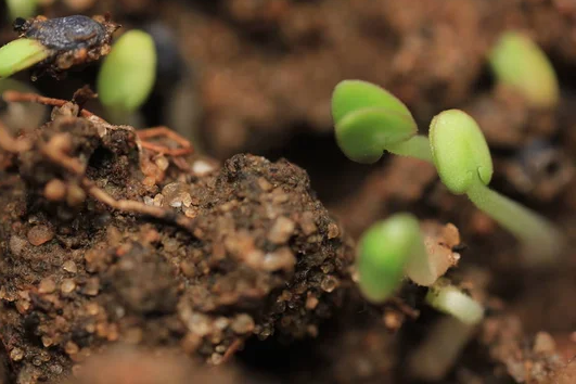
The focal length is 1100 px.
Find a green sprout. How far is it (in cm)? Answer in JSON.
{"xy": [443, 150], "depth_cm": 4.0}
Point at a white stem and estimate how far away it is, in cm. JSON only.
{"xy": [439, 349], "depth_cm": 4.7}
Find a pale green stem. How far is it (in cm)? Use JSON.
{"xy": [520, 224], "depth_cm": 4.6}
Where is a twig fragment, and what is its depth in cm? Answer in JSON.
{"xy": [109, 199], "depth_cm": 3.8}
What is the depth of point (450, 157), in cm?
4.0
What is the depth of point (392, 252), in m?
0.036
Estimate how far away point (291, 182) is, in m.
0.040
